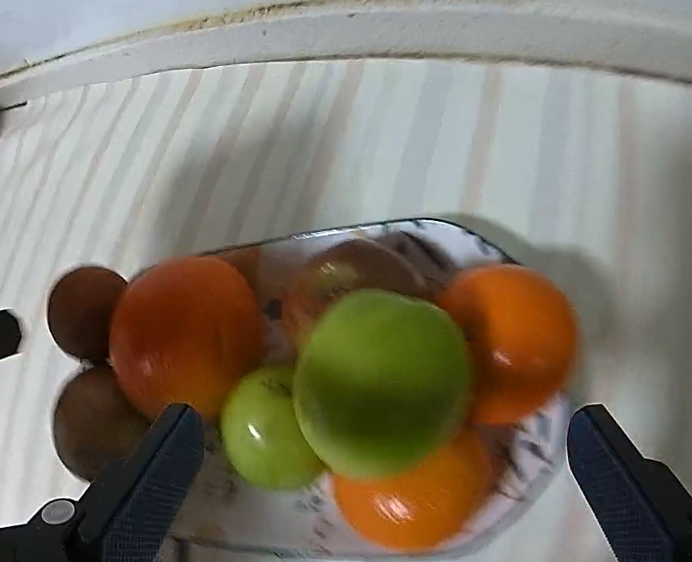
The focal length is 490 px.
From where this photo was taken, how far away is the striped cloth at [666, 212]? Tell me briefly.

I'd say 216 mm.

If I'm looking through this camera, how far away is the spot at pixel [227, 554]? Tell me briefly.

Somewhere near 238 mm.

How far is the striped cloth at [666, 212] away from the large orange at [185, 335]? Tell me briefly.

Roughly 243 mm.

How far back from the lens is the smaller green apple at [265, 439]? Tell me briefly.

I'd estimate 191 mm.

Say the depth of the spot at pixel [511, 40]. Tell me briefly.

261 mm from the camera.

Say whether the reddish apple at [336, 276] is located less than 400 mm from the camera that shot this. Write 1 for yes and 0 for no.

1

